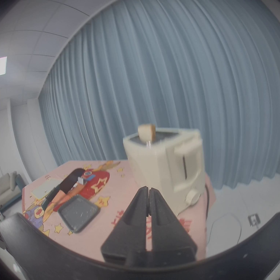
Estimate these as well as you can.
If I'm looking through this camera, how far away is point 193,109? Answer in m. Answer: 0.75
Determine whether the toaster at 168,168 or the bread at 147,132 is closer to the camera. Answer: toaster
What is the direct line distance between the toaster at 168,168 and point 231,149? Answer in m. Answer: 1.01
Please determine how far apart the bread at 147,132 and point 193,109 are. Answer in m. Answer: 0.75
From where this photo was taken, how far away is point 143,200? Answer in m. Answer: 0.07
